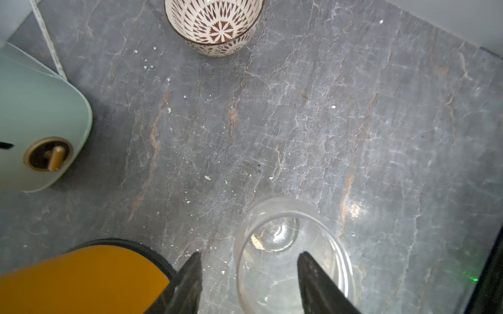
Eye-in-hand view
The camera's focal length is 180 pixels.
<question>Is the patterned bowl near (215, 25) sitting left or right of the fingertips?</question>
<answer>left</answer>
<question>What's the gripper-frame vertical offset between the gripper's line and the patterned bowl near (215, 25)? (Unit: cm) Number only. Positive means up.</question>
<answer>13</answer>
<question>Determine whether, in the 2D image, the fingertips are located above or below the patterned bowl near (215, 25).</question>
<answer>below</answer>
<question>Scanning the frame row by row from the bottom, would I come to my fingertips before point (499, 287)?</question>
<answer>no</answer>
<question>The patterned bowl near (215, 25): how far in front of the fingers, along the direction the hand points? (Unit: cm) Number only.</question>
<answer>23</answer>
